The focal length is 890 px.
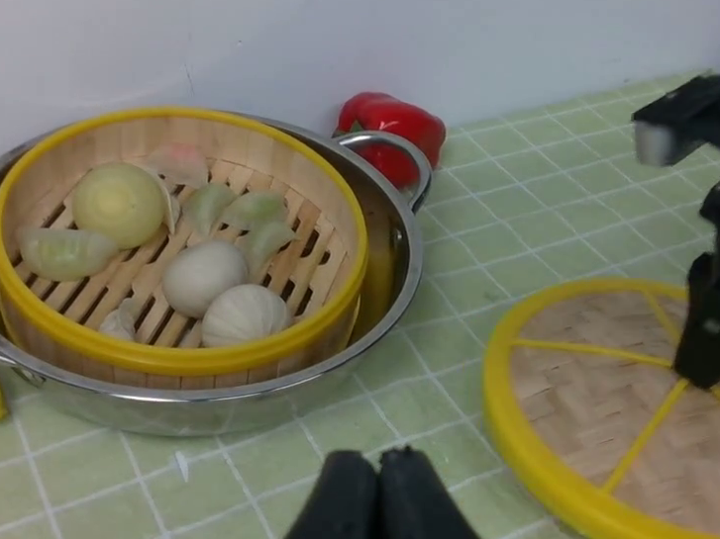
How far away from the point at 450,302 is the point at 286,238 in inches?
5.37

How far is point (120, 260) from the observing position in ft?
1.73

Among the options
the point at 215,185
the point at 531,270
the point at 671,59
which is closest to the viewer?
the point at 215,185

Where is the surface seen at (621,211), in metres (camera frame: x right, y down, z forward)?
(0.219, -0.049, 0.754)

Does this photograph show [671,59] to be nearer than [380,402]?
No

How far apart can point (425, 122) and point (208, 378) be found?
12.89 inches

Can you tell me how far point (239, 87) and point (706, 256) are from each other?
357 millimetres

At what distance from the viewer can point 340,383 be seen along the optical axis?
0.55 meters

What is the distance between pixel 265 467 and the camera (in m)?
0.49

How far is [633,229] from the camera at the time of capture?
0.73m

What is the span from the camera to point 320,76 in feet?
2.25

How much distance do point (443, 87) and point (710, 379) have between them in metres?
0.38

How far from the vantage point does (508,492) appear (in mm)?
499

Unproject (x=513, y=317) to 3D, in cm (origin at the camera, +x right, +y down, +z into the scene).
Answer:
(9.2, 2.9, 53.5)

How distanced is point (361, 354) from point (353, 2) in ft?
0.99

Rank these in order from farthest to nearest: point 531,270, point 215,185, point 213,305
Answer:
point 531,270 → point 215,185 → point 213,305

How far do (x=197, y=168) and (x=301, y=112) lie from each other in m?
0.14

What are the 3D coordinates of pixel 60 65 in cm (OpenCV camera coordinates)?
(-18.9, -12.9, 56.9)

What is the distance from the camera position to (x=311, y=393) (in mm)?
487

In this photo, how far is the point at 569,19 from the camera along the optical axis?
31.26 inches

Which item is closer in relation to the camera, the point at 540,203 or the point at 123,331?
the point at 123,331

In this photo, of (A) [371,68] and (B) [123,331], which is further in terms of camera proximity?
(A) [371,68]

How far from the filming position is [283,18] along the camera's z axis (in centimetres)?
63.8
